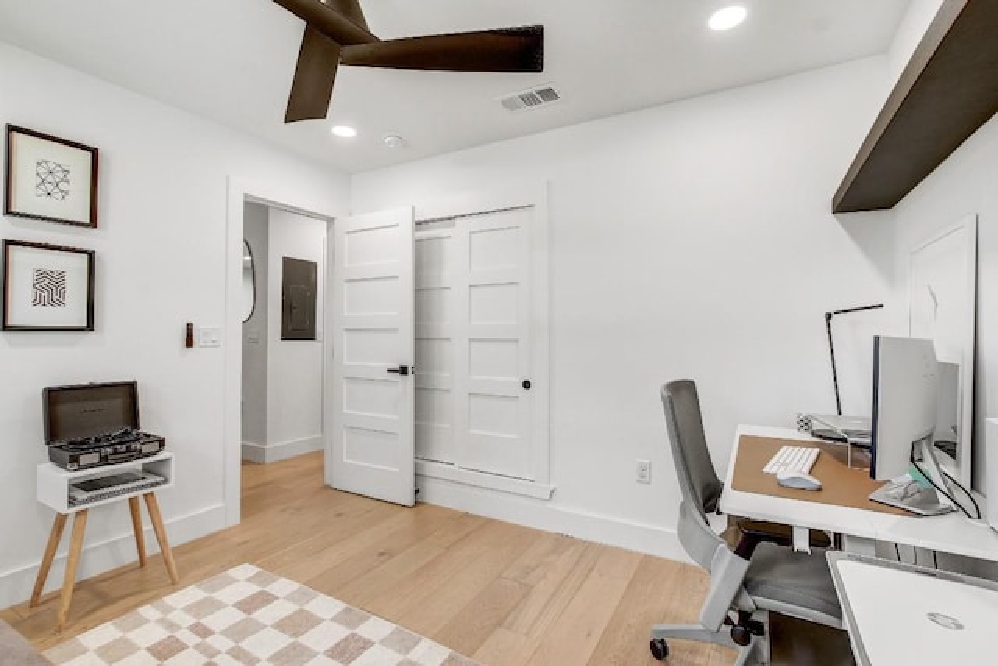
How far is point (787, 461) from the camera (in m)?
1.714
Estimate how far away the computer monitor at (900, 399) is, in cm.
120.7
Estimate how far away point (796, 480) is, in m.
1.433
